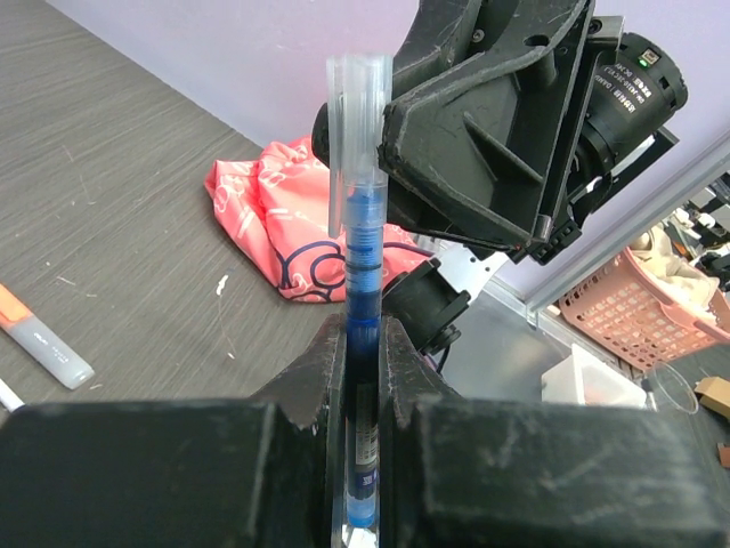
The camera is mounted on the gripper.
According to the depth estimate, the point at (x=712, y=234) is 112 cm from the camera.
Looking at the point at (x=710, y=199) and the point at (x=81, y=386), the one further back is the point at (x=710, y=199).
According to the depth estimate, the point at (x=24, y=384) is 36 cm from the camera.
